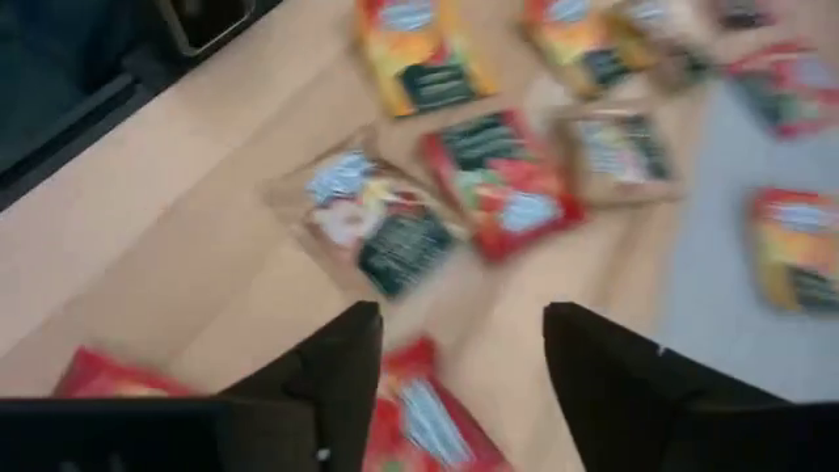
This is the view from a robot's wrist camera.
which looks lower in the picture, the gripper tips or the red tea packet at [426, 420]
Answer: The red tea packet at [426, 420]
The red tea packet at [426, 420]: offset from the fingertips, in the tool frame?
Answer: Left 0.9 centimeters; down 6.7 centimeters; forward 3.1 centimeters
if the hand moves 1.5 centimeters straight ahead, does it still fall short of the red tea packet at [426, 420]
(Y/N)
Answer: Y
